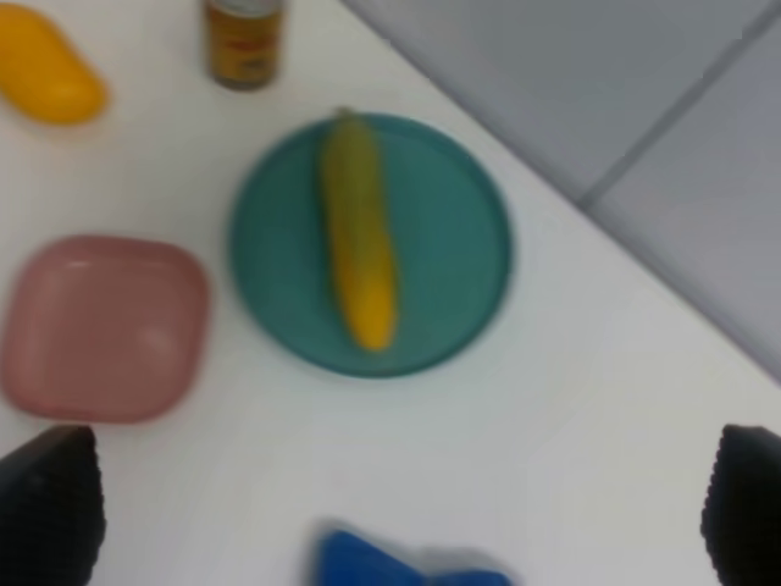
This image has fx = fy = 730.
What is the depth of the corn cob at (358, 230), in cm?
56.2
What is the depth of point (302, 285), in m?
0.575
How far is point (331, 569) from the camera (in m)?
0.477
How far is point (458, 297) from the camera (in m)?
0.580
